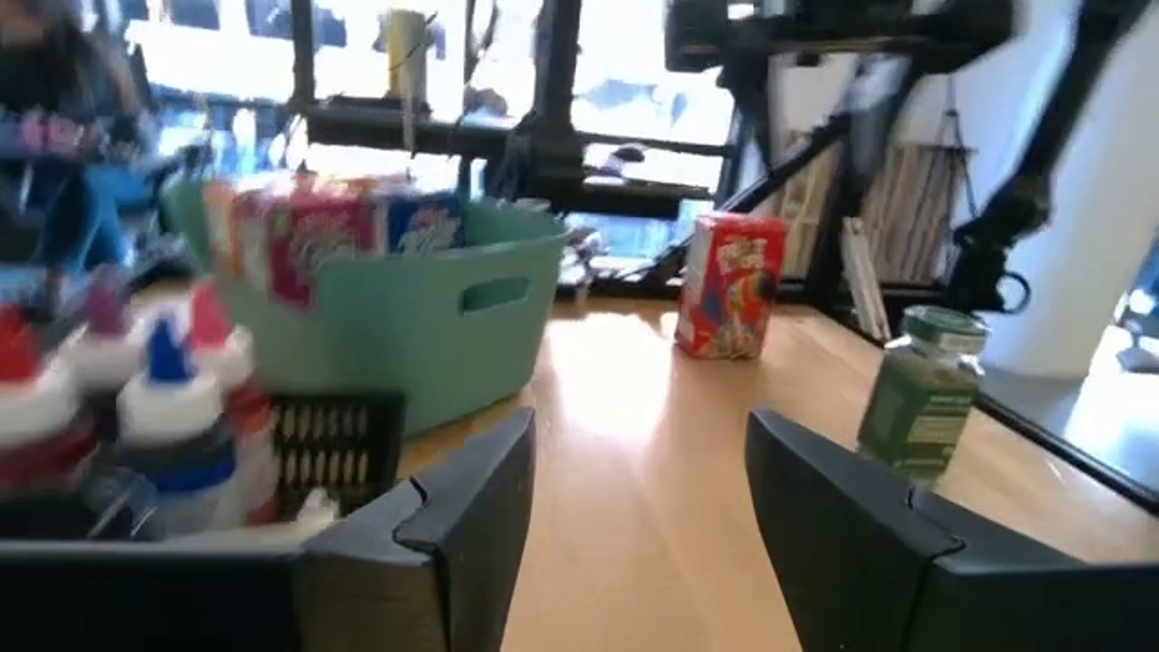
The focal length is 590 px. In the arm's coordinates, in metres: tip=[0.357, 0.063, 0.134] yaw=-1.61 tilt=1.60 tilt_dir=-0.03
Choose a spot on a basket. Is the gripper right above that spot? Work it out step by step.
Basket: at (421, 326)
Where the gripper would land: below the picture
Gap right in the picture ≈ -0.095 m
Gap up in the picture ≈ 0.205 m
Picture right, in the arm's axes = (cos(yaw), sin(yaw)) = (cos(-1.61), sin(-1.61)) = (-0.039, -0.999)
Picture up, in the arm's axes = (-sin(yaw), cos(yaw)) = (0.999, -0.039)
Move = gap right × picture right + gap up × picture up = -0.095 × (-0.039, -0.999) + 0.205 × (0.999, -0.039) = (0.208, 0.087) m
New position = tip + move = (0.357, 0.063) + (0.208, 0.087) = (0.565, 0.150) m
Distance to move = √(0.208² + 0.087²) = 0.225 m
Lined up (within 0.02 m)? 0.225 ≥ 0.02, so no
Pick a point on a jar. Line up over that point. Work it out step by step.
Jar: at (928, 383)
Where the gripper would land: below the picture
Gap right in the picture ≈ 0.199 m
Gap up in the picture ≈ 0.220 m
Picture right, in the arm's axes = (cos(yaw), sin(yaw)) = (cos(-1.61), sin(-1.61)) = (-0.039, -0.999)
Picture up, in the arm's axes = (-sin(yaw), cos(yaw)) = (0.999, -0.039)
Move = gap right × picture right + gap up × picture up = 0.199 × (-0.039, -0.999) + 0.220 × (0.999, -0.039) = (0.212, -0.207) m
New position = tip + move = (0.357, 0.063) + (0.212, -0.207) = (0.569, -0.144) m
Distance to move = √(0.212² + (-0.207)²) = 0.296 m
Already lined up (within 0.02 m)? 0.296 ≥ 0.02, so no
